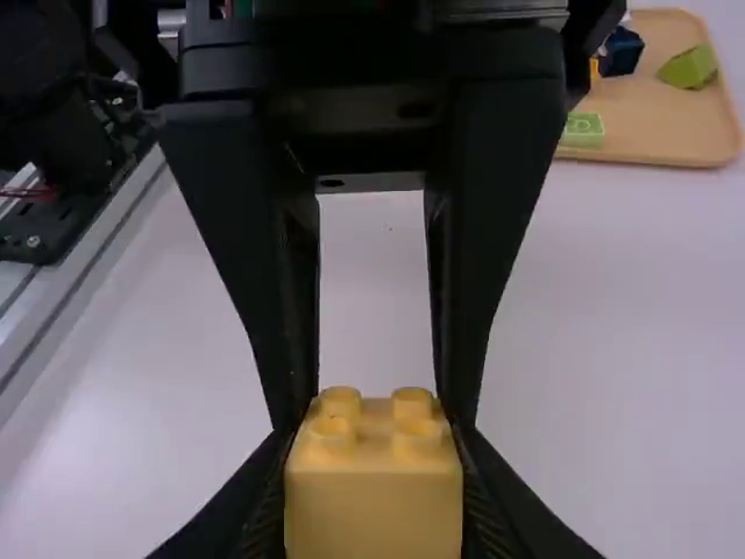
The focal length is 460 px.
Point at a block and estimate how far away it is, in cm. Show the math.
Position in the image: (374, 472)
Endpoints: (285, 472), (461, 472)
Span in the image = 461 - 285 = 176 px
Physical span ≈ 3.1 cm
Depth = focal length × physical span / span in the image = 460 × 3.1 / 176 = 8.1 cm
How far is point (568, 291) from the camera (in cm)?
32.3
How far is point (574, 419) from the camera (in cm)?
27.0
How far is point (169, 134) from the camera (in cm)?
8.0
